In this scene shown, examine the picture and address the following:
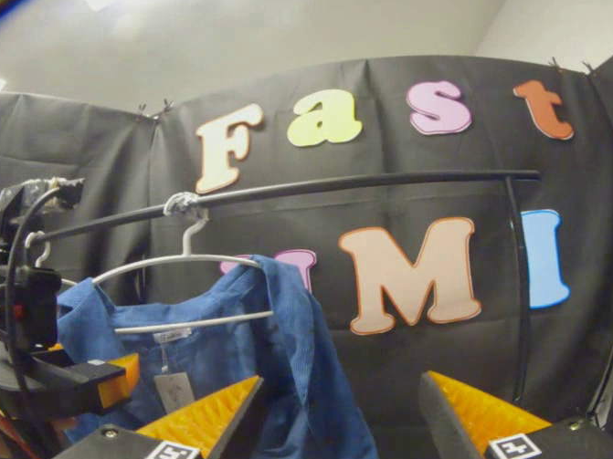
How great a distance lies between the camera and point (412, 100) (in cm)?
79.7

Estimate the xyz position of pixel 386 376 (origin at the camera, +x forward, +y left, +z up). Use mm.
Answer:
(660, -208, -444)

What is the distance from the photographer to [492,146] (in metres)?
0.675

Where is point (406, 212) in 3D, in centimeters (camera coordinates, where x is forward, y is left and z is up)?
(72.3, -25.9, 5.5)

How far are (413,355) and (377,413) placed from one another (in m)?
0.231

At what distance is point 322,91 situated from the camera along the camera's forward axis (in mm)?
909

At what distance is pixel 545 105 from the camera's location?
622 millimetres

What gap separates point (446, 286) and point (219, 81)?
1280mm

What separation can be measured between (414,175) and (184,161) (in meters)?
0.916

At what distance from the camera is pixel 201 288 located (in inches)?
34.73

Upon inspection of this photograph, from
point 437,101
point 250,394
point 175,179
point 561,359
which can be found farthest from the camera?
point 175,179

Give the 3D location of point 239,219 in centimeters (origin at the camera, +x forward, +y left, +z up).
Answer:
(87.3, 20.4, 3.7)

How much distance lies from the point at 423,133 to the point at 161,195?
0.929 metres

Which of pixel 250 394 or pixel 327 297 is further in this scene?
pixel 327 297

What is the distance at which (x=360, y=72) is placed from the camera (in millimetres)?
892

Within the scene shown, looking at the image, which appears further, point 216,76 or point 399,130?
point 216,76

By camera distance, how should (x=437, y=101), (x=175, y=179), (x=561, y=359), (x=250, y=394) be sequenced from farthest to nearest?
(x=175, y=179), (x=437, y=101), (x=561, y=359), (x=250, y=394)

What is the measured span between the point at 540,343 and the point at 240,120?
1.245 meters

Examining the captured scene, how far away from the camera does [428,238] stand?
687 mm

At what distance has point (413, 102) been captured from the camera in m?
0.794

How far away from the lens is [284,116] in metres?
0.927

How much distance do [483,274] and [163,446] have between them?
2.493 ft

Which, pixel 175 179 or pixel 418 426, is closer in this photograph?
pixel 418 426
